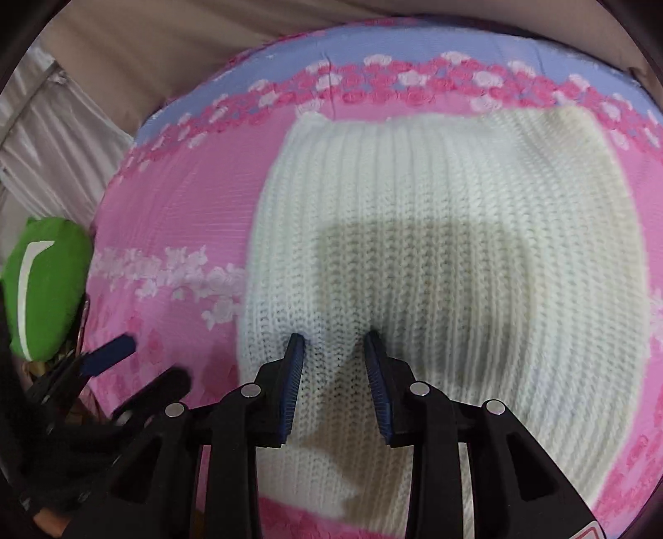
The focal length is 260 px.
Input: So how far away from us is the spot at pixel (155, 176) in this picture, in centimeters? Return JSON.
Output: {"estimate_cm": 38.6}
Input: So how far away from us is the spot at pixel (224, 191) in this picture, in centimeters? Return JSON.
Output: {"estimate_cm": 27.9}
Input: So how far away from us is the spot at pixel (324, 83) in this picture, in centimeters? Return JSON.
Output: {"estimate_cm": 27.1}
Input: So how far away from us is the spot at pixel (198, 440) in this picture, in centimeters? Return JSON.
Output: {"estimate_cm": 6.3}
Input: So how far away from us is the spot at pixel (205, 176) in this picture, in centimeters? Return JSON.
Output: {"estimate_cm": 30.7}
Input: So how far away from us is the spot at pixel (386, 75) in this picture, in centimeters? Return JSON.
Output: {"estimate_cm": 23.7}
